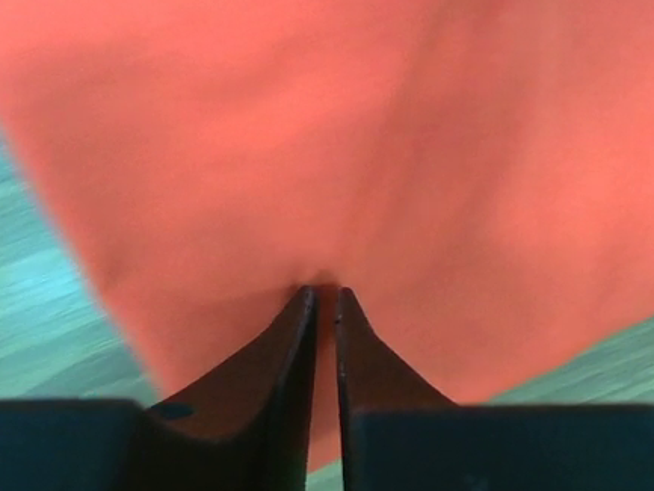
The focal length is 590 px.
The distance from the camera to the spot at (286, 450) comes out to 8.5 cm.
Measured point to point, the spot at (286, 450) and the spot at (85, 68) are 9.7 cm apart.
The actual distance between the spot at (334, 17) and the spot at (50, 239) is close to 8.7 cm.
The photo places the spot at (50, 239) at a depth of 14.5 cm.
